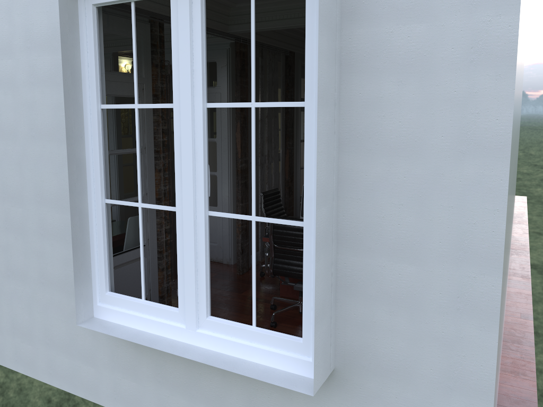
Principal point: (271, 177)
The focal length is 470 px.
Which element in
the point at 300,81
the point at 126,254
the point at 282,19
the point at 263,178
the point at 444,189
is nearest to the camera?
the point at 444,189

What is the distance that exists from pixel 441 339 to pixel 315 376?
57 centimetres

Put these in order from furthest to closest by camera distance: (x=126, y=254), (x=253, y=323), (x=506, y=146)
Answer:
(x=126, y=254) → (x=253, y=323) → (x=506, y=146)

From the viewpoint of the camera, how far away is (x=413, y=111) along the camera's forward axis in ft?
6.46

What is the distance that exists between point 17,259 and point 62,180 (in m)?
0.80

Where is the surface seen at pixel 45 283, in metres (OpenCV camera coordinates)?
(-1.57, 0.74, 3.26)

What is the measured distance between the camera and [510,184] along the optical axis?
7.49ft

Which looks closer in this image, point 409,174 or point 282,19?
point 409,174

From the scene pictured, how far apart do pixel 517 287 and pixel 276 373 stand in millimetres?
4078

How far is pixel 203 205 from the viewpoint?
2391mm

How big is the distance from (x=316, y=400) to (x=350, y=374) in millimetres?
256

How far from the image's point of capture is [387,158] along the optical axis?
6.71 ft

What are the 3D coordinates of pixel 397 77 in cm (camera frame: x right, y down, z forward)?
(53, -42, 199)

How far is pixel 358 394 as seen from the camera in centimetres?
224

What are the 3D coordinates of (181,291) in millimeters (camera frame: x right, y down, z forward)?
(-484, 616, 2526)

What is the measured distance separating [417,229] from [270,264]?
7.99 ft

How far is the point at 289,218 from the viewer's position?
13.3ft

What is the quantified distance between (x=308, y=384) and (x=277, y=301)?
2730mm

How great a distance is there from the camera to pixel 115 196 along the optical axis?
3.97m

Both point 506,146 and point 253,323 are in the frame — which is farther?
point 253,323

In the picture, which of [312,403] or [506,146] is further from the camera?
[312,403]

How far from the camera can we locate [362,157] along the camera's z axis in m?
2.10

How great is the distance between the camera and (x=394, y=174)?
2036 mm
